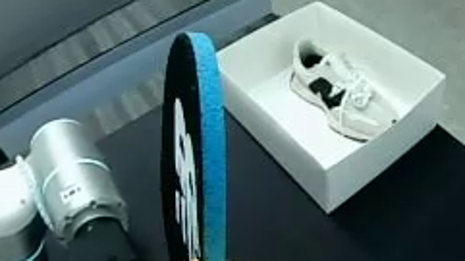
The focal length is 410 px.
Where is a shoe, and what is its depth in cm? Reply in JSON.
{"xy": [357, 111], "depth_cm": 75.6}
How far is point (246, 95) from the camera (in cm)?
75.3
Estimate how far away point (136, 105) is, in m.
1.02
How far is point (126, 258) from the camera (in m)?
0.39
